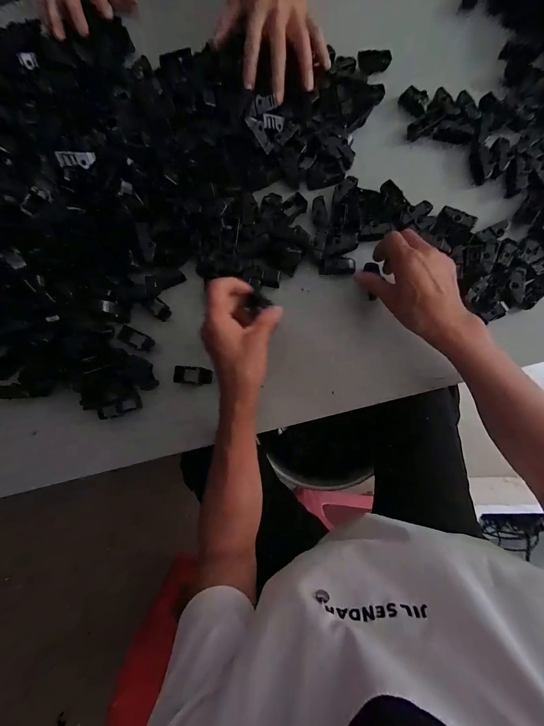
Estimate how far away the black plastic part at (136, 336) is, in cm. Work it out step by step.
Opposite edges: (119, 331), (153, 348)
Actual size ≈ 5.1 cm
Size in pixels = sqrt((153 - 119)^2 + (348 - 331)^2) = 38 px
Focal length ≈ 280 px
Depth = focal length * actual size / size in pixels = 280 * 5.1 / 38 = 37.6 cm
